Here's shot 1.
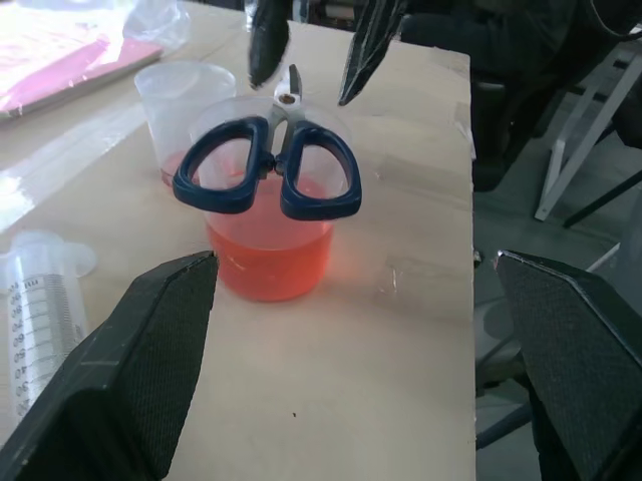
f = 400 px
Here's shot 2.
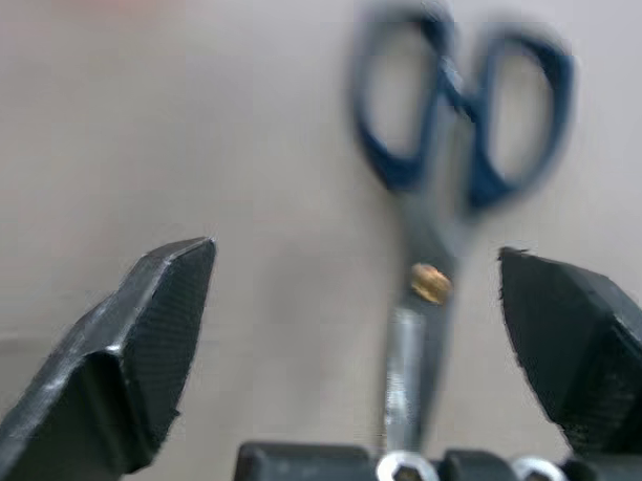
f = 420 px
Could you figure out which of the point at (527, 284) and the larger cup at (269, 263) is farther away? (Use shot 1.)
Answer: larger cup at (269, 263)
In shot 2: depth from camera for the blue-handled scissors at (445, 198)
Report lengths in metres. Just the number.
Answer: 0.146
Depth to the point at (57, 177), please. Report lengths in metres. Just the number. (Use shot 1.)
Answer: 0.328
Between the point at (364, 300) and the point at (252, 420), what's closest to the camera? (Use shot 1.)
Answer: point at (252, 420)
